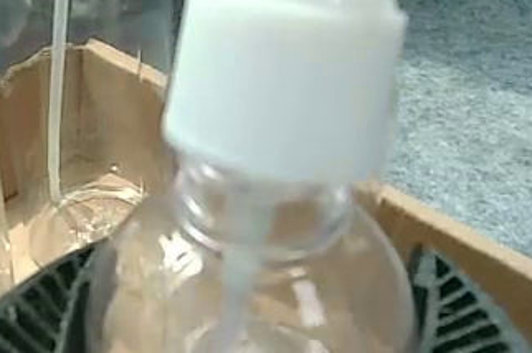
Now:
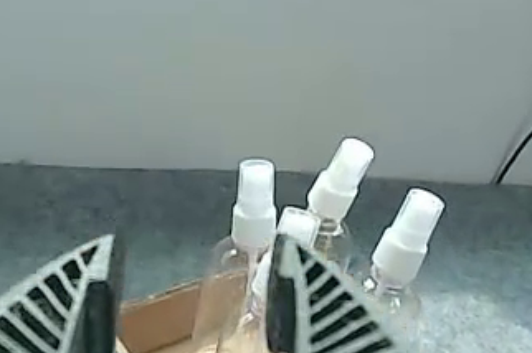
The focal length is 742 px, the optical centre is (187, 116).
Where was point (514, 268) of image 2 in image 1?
[456, 8]
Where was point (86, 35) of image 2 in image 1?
out of view
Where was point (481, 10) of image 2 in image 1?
out of view
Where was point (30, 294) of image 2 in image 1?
on the gripper
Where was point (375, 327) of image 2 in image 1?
on the gripper
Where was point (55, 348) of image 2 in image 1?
on the gripper
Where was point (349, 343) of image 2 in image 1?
on the gripper
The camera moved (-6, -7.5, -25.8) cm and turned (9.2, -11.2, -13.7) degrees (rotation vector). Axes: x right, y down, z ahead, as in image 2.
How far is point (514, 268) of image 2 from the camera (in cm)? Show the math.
Same point in image 1: (456, 8)
Lens distortion: small
Corrected for the turn = (456, 8) rotated by (-9.2, 11.2, 13.7) degrees = (638, 214)
Shift in x = 638 − 514 = 124 px
Pixels from centre = 638 − 187 = 451 px
Depth = (focal length × move right − pixels from centre × move ahead) / shift = (742 × (-6) − 451 × (-25.8)) / 124 = (-4452 − (-11635.8)) / 124 = 7183.8 / 124 = 57.9 cm
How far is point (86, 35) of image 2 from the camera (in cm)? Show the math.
Same point in image 1: out of view, so can't triangulate
Depth ≈ 56.2 cm
